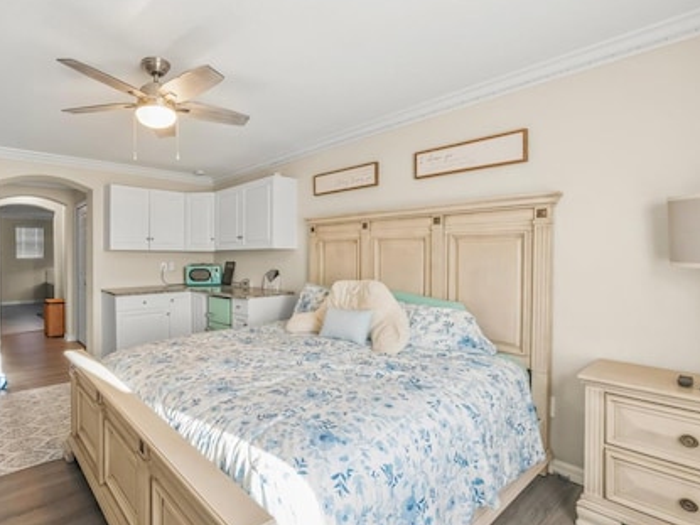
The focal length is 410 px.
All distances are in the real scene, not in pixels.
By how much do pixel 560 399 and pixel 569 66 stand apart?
199cm

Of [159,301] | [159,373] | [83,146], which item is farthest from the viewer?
[159,301]

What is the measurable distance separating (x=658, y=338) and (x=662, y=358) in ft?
0.35

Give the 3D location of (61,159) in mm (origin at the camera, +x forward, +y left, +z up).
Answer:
(4050, 3229, 1152)

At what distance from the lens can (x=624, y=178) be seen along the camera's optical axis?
2593 millimetres

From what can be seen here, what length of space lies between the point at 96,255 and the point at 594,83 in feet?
16.1

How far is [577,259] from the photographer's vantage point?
2.71 m

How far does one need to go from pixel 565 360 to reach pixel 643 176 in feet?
3.63

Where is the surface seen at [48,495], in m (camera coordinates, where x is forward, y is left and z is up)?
(1.95, 1.71, -1.32)

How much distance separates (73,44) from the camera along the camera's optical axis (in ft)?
6.46

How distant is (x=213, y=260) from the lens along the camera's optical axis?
555 cm

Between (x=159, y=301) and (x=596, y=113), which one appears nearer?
(x=596, y=113)

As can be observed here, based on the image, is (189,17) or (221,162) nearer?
(189,17)

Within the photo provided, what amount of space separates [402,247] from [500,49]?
1.45m

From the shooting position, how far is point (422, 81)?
2883 mm

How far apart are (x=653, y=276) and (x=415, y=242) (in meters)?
1.40

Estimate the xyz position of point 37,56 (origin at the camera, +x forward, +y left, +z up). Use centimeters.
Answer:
(205, 177, 116)

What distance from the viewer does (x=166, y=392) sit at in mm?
1665

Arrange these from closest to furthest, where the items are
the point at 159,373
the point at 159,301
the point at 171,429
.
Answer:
the point at 171,429
the point at 159,373
the point at 159,301

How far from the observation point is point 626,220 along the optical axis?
258 centimetres

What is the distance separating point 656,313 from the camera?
2.49 m

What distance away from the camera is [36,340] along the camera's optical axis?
5.71 m

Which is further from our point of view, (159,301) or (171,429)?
(159,301)
